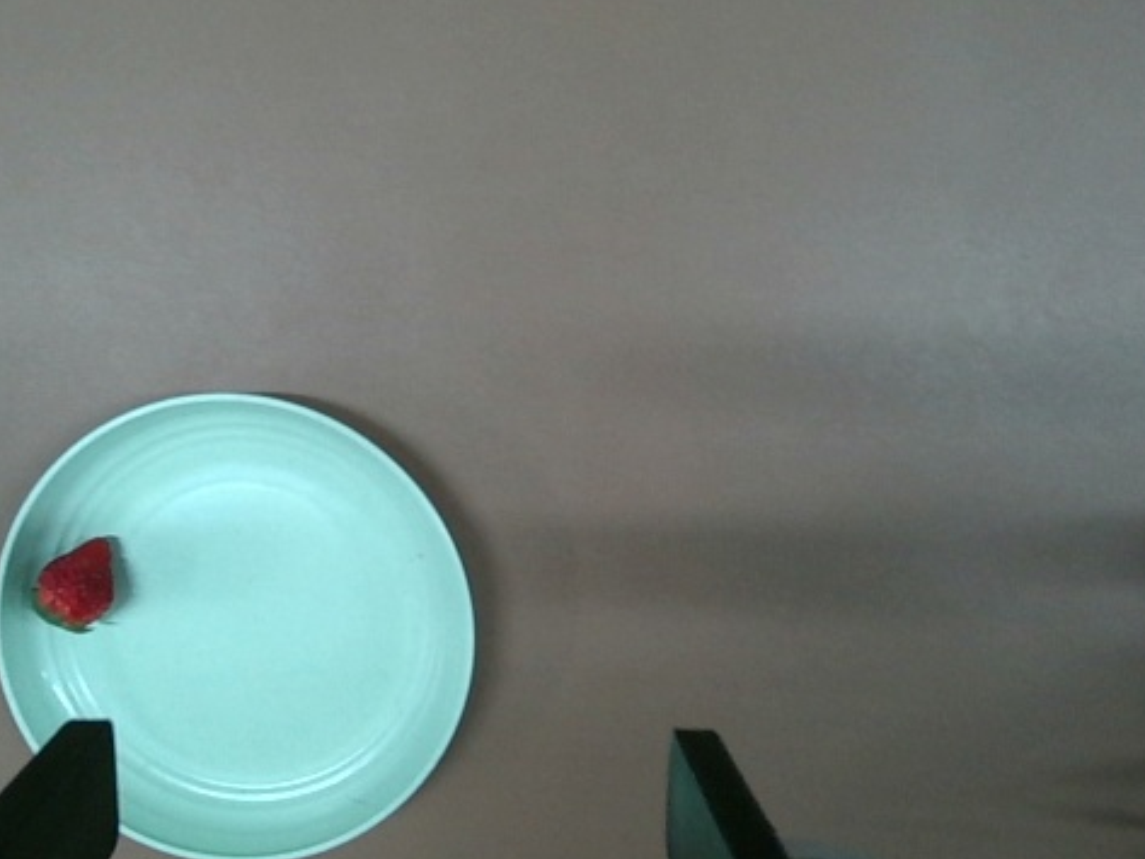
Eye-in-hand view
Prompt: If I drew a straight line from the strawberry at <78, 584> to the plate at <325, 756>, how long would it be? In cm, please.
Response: Somewhere around 12.7 cm.

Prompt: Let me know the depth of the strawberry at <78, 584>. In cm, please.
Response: The depth is 38.0 cm.

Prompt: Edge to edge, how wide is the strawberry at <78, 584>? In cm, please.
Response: Maybe 4.0 cm.

